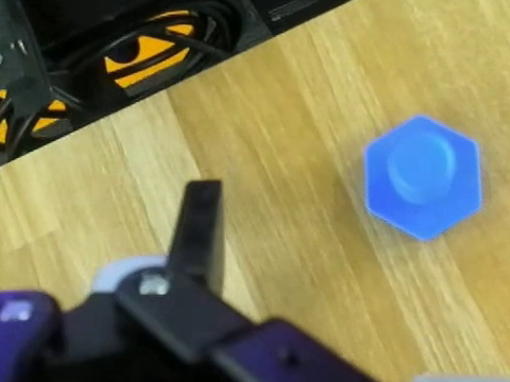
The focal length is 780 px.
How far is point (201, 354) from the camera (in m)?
0.094
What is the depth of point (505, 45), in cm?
32.3
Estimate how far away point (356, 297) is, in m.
0.317
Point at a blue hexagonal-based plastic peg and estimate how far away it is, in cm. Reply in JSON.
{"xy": [424, 178], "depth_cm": 27.3}
